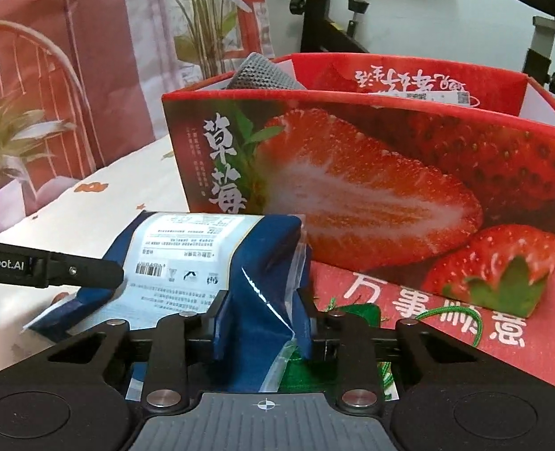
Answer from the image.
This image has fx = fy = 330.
depth reading for the box at 389,178 (metres)	0.18
closer to camera (the surface at 52,123 vs the red mat at 501,325)	red mat at 501,325
the surface at 230,185 observed depth (metres)	0.26
camera depth of the surface at 539,221 (metres)	0.14
the surface at 132,342 observed depth (metres)	0.08
the surface at 30,279 vs the surface at 423,146 closest	surface at 30,279
the surface at 389,168 z distance from camera (metres)	0.18
